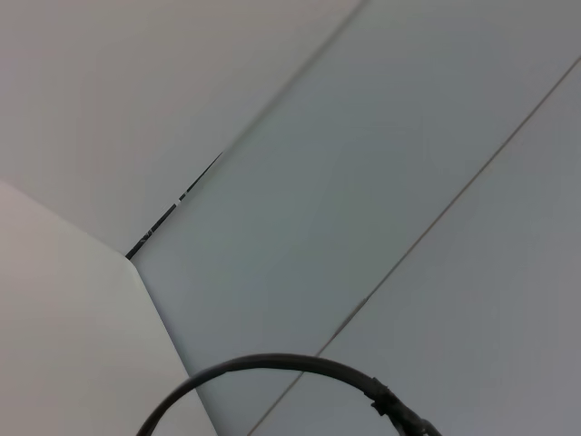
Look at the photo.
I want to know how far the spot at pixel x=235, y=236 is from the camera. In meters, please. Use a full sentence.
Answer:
The spot at pixel x=235, y=236 has a depth from the camera of 0.716 meters.
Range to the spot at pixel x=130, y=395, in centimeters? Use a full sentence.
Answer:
The distance between the lens and the spot at pixel x=130, y=395 is 49.5 centimeters.
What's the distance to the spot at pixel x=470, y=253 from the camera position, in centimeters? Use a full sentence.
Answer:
The camera is separated from the spot at pixel x=470, y=253 by 50.1 centimeters.
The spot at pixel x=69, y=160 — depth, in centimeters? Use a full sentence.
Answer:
The spot at pixel x=69, y=160 lies at roughly 72.0 centimeters from the camera.
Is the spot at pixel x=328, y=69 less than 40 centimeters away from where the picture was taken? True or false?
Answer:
false
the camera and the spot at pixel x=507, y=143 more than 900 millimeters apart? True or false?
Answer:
false
